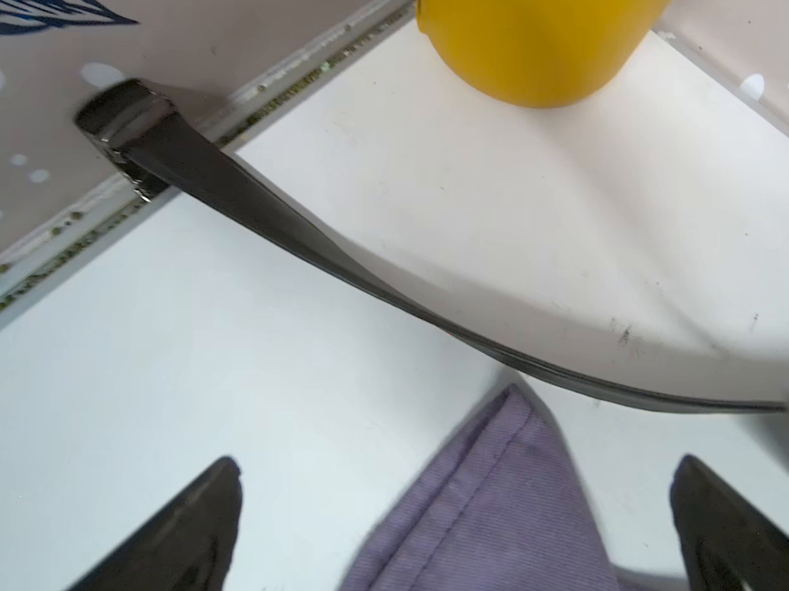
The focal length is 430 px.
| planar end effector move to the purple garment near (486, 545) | 1.4 centimetres to the right / 9.6 centimetres down |
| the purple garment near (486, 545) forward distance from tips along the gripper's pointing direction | 3.9 centimetres |
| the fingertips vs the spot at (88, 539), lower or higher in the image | higher |
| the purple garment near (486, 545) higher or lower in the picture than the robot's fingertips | lower |
